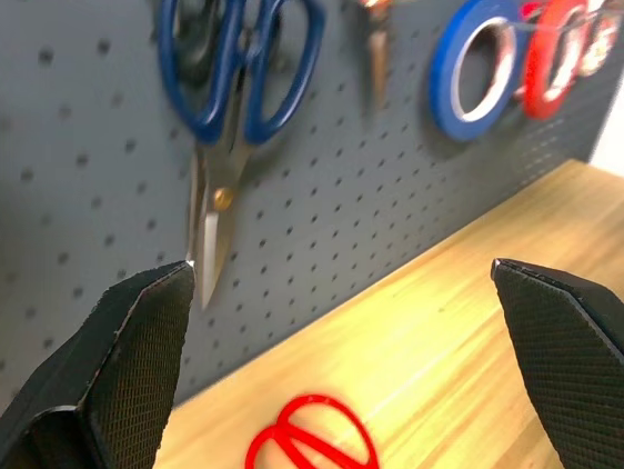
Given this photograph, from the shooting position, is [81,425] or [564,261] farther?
[564,261]

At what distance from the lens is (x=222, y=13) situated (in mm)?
189

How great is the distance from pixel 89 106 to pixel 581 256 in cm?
47.8

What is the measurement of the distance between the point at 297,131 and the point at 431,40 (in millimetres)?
128

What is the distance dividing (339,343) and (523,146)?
333 millimetres

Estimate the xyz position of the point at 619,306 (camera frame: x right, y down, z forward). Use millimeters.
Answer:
(53, 12, 75)

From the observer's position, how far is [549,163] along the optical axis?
0.593m

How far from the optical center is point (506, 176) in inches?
20.52

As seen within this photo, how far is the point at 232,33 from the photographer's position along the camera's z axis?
7.51 inches

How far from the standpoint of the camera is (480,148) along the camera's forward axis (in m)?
0.447

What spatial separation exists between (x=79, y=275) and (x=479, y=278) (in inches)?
13.85

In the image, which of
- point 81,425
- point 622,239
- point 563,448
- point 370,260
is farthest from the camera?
point 622,239

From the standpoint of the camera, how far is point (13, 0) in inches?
6.69

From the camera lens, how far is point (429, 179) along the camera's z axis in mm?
413

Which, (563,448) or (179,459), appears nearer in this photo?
(563,448)

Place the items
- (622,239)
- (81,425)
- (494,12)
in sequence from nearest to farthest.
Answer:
(81,425) < (494,12) < (622,239)

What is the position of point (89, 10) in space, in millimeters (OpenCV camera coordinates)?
(-97, -98, 185)

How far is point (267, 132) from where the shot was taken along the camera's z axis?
0.220 metres

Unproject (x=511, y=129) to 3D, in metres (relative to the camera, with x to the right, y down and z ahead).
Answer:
(0.217, -0.115, 0.476)

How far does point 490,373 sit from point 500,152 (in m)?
0.248

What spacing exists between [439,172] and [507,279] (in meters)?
0.333

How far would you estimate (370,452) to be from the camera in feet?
0.971

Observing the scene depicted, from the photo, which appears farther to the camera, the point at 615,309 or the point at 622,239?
the point at 622,239
